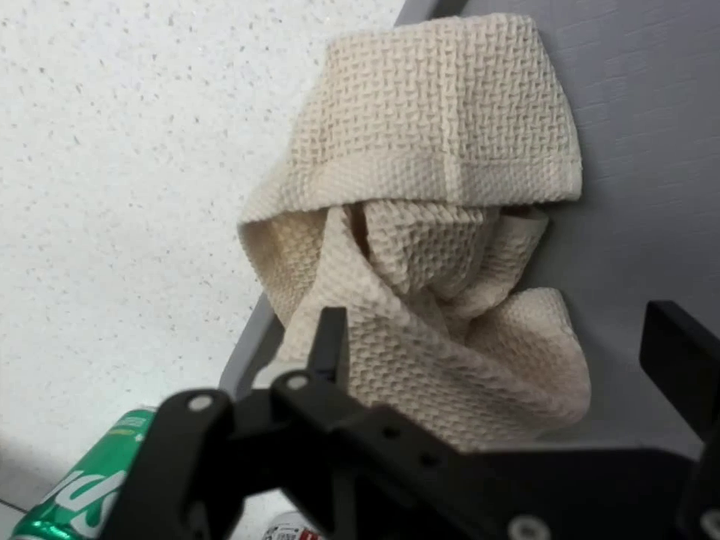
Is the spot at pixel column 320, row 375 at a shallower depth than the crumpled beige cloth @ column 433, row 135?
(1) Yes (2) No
1
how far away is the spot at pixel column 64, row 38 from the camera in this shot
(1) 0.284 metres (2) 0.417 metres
1
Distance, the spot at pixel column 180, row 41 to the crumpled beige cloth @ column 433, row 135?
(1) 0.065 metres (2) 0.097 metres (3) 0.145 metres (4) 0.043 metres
3
